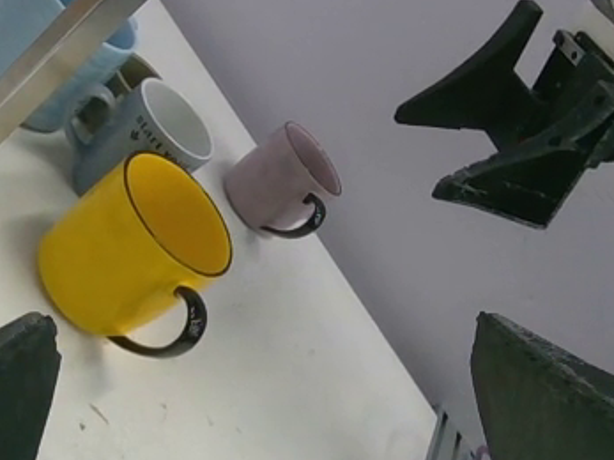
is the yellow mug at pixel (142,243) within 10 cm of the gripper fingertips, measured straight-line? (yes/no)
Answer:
no
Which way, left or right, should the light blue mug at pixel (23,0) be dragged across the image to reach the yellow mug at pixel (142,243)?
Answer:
right
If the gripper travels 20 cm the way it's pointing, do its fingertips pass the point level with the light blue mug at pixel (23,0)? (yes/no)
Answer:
no
